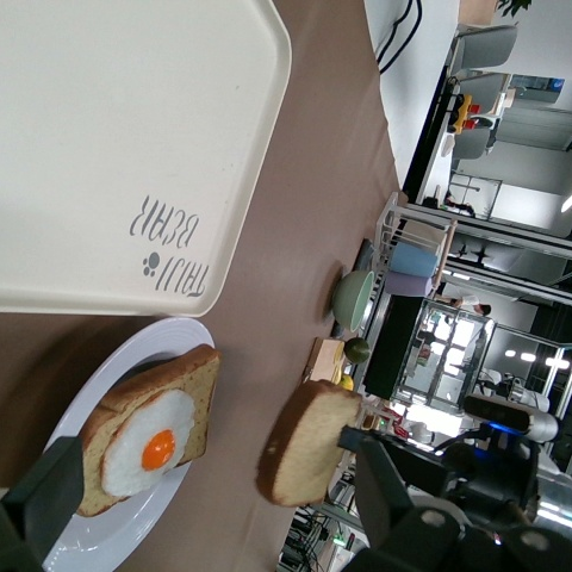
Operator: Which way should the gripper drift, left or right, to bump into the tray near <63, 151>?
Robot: left
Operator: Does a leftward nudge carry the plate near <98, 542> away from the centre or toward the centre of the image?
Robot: away from the centre
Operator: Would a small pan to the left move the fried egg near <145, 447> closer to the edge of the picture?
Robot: no
